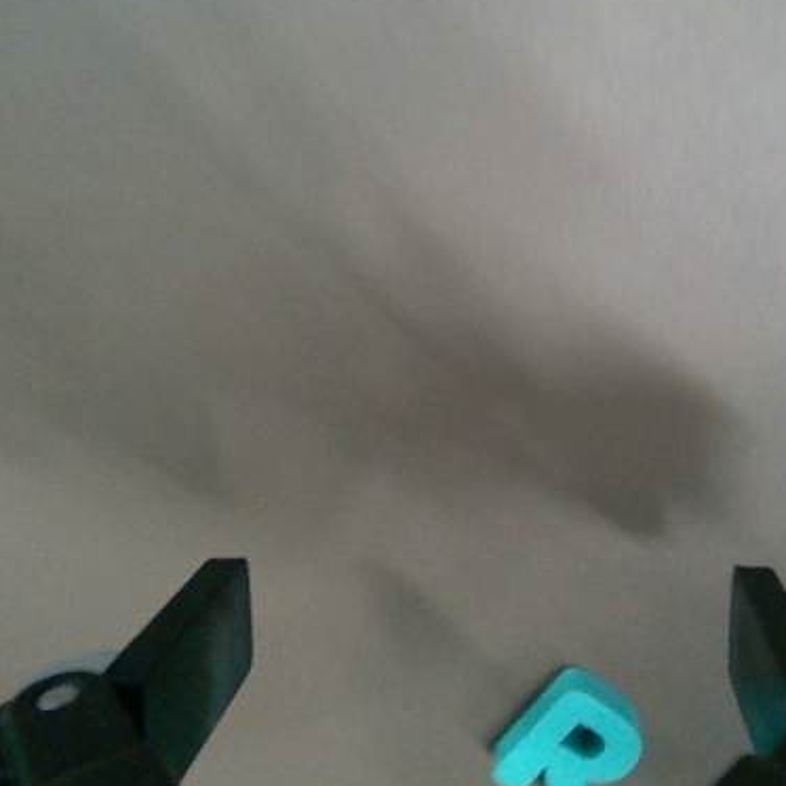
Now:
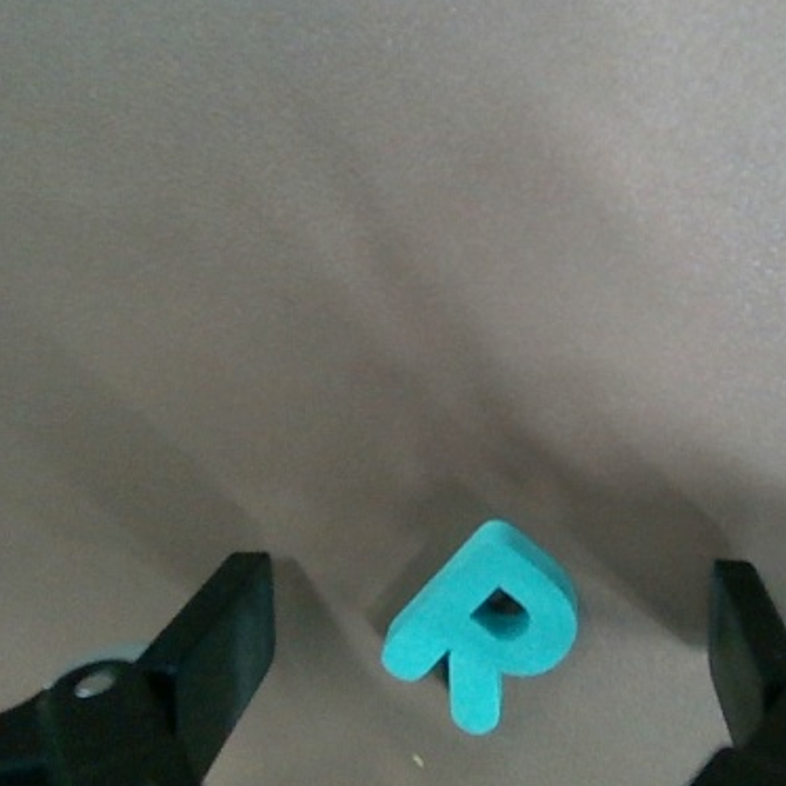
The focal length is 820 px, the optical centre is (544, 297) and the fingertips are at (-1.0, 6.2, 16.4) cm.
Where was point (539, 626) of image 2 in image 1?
[613, 748]
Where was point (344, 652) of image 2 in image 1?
[460, 770]
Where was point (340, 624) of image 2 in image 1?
[455, 745]
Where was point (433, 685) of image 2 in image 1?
out of view
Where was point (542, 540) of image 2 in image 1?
[610, 680]
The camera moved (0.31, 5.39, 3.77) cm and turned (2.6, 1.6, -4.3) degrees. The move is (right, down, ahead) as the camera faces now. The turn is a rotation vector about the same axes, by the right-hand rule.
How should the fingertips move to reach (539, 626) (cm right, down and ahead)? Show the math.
Same point in image 1: (613, 748)
Lens distortion: small
Corrected for the turn = (613, 748) rotated by (-2.6, -1.6, 4.3) degrees = (555, 800)
Shift in y = 800 − 626 = 174 px
Pixels from centre = 800 − 297 = 503 px
Depth = (focal length × move down − pixels from centre × move ahead) ÷ shift = (820 × 5.39 − 503 × 3.77) ÷ 174 = (4419.8 − 1896.31) ÷ 174 = 2523.49 ÷ 174 = 14.5 cm
Right of the camera = (x − centre x) × depth ÷ focal length = (539 − 544) × 14.5 ÷ 820 = -0.1 cm
Down from the camera = (y − centre y) × depth ÷ focal length = (626 − 297) × 14.5 ÷ 820 = 5.8 cm
From the fingertips = (right, down, depth) − fingertips = (-0.1, 5.8, 14.5) − (-1.0, 6.2, 16.4) = (0.9, -0.4, -1.9) cm
Between the fingers? yes
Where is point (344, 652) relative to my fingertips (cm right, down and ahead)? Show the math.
Same point in image 1: (460, 770)
Lens distortion: small
Corrected for the turn = (460, 770) rotated by (-2.6, -1.6, 4.3) degrees = (396, 814)
Shift in y = 814 − 652 = 162 px
Pixels from centre = 814 − 297 = 517 px
Depth = (focal length × move down − pixels from centre × move ahead) ÷ shift = (820 × 5.39 − 517 × 3.77) ÷ 162 = (4419.8 − 1949.09) ÷ 162 = 2470.71 ÷ 162 = 15.3 cm
Right of the camera = (x − centre x) × depth ÷ focal length = (344 − 544) × 15.3 ÷ 820 = -3.7 cm
Down from the camera = (y − centre y) × depth ÷ focal length = (652 − 297) × 15.3 ÷ 820 = 6.6 cm
From the fingertips = (right, down, depth) − fingertips = (-3.7, 6.6, 15.3) − (-1.0, 6.2, 16.4) = (-2.7, 0.4, -1.1) cm
Between the fingers? maybe
